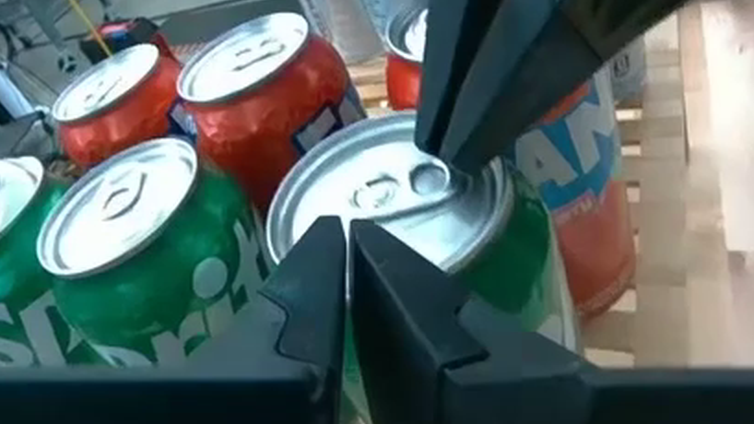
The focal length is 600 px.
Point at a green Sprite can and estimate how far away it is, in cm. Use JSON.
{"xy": [472, 222], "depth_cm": 11.4}
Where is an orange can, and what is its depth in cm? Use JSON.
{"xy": [120, 107], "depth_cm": 24.4}
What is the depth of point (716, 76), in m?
0.505
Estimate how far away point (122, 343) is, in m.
0.163
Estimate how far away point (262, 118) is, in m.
0.202
